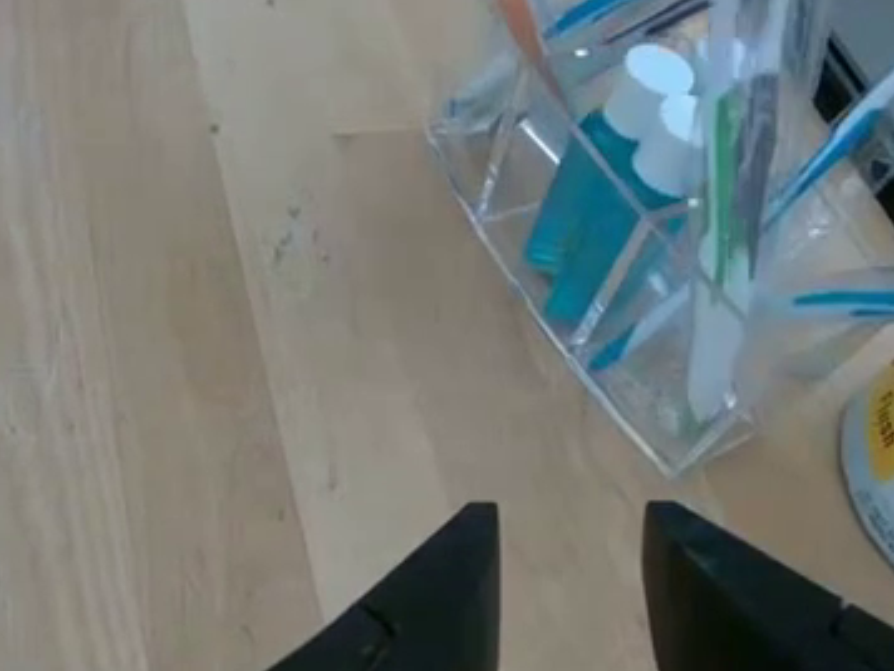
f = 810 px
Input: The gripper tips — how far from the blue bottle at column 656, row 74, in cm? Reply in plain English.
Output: Measured at the fingertips, my distance to the blue bottle at column 656, row 74 is 18.0 cm.
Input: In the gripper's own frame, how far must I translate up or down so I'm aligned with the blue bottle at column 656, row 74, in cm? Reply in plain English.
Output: The gripper's vertical error to the blue bottle at column 656, row 74, expressed in its own frame, is 6.0 cm up.
